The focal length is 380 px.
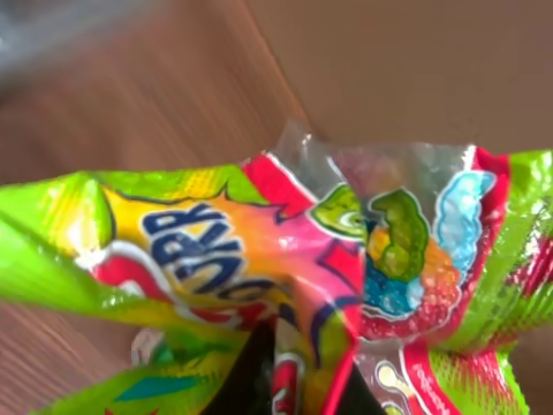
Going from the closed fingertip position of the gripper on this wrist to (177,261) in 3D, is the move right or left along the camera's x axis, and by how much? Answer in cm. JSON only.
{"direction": "left", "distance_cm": 2.6}

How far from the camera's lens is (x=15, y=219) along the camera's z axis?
0.279 ft

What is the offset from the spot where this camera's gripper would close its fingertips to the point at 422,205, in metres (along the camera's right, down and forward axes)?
(0.036, -0.034, 0.007)

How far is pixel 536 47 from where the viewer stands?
0.406 metres

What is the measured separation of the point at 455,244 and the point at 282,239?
0.168 ft

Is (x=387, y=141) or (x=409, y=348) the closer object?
(x=409, y=348)

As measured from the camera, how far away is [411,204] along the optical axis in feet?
0.337

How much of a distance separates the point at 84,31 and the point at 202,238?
0.491 m

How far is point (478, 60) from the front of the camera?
0.452m

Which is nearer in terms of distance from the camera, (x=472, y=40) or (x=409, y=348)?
(x=409, y=348)

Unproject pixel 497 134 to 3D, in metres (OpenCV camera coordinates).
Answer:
(0.307, -0.102, 0.501)

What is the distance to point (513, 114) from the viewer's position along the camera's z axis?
47.1 centimetres

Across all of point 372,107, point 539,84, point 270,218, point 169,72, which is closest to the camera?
point 270,218

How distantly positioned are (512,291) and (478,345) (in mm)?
19

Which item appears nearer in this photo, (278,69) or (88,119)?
(88,119)

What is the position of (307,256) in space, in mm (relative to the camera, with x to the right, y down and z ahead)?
(7, 11, 81)

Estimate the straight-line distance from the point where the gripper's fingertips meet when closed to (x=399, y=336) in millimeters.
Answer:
30

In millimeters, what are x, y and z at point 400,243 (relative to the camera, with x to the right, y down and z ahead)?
(34, 10, 102)

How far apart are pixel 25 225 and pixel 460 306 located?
0.361 feet

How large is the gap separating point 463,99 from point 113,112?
0.464 m

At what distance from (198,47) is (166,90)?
0.090 metres

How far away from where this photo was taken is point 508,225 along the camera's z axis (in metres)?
0.101

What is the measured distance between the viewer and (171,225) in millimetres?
85

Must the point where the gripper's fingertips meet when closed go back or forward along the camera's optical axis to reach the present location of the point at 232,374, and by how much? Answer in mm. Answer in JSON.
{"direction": "back", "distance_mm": 26}

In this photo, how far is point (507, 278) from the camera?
0.102 m

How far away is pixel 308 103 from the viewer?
2.231ft

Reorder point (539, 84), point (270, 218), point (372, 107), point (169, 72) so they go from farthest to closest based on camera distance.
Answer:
point (372, 107) → point (169, 72) → point (539, 84) → point (270, 218)
